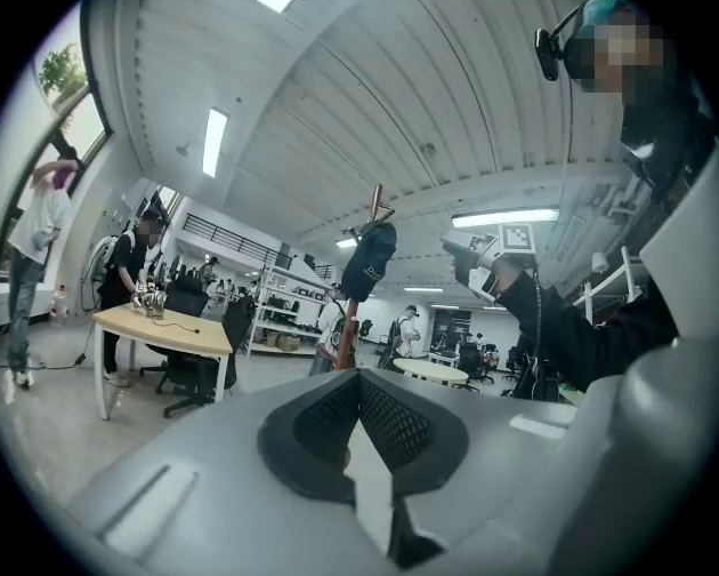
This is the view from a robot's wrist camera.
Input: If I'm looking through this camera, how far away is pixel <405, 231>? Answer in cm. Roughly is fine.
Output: 294 cm
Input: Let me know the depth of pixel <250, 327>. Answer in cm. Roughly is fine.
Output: 304 cm
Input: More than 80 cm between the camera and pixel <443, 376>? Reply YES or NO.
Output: YES
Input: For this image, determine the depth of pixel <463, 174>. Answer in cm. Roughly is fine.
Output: 154 cm
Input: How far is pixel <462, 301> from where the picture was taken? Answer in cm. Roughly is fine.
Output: 511 cm
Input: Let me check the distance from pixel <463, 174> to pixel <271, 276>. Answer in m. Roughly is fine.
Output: 3.52 m
